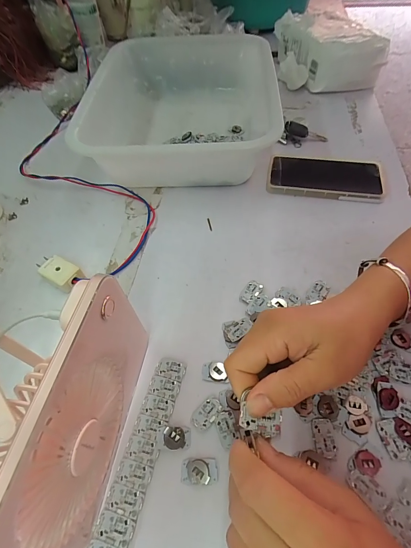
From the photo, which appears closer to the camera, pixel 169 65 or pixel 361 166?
pixel 361 166

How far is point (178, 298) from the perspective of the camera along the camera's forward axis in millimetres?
349

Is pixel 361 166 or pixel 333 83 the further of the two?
pixel 333 83

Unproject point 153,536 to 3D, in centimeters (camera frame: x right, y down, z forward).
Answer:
(-4.0, 20.2, 22.3)

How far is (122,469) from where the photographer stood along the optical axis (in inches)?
9.74

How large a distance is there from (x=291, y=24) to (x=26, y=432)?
80.2 cm

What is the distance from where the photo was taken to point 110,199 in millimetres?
460

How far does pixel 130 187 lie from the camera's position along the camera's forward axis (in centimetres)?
47.2

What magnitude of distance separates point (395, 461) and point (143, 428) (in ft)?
0.70

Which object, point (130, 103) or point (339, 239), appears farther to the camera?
point (130, 103)

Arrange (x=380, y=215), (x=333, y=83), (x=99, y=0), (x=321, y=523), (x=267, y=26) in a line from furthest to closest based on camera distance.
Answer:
(x=99, y=0) > (x=267, y=26) > (x=333, y=83) > (x=380, y=215) > (x=321, y=523)

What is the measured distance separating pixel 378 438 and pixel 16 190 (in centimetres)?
59.0

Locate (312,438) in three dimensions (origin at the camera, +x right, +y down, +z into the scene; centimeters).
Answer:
(9.3, 14.3, 25.2)

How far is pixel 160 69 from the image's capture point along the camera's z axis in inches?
24.46

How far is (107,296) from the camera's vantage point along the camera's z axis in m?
0.22

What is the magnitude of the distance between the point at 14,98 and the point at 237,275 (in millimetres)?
761

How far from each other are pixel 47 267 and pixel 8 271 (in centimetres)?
7.1

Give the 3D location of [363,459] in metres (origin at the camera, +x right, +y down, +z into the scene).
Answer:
(0.132, 0.154, 0.241)

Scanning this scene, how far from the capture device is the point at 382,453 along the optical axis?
24.4 cm

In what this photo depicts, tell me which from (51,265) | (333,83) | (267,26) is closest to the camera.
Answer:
(51,265)

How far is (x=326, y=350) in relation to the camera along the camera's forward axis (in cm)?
19.3

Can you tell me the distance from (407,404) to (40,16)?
109.4 cm

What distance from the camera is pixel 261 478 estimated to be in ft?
0.52
